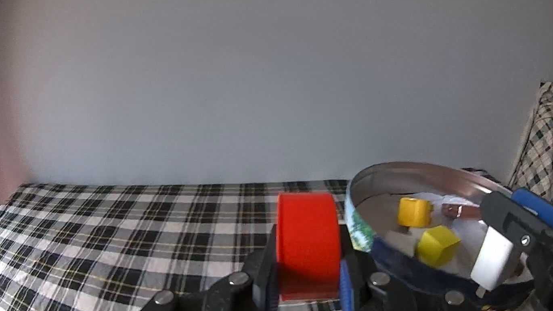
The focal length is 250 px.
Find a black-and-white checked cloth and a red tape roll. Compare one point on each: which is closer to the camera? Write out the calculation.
Black-and-white checked cloth: pixel (115, 237), depth ≈ 21.9 cm
Red tape roll: pixel (308, 241), depth ≈ 9.1 cm
Comparison: 9.1 < 21.9
Closer: red tape roll
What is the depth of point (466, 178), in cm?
32.3
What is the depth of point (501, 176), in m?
0.562
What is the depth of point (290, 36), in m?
0.314
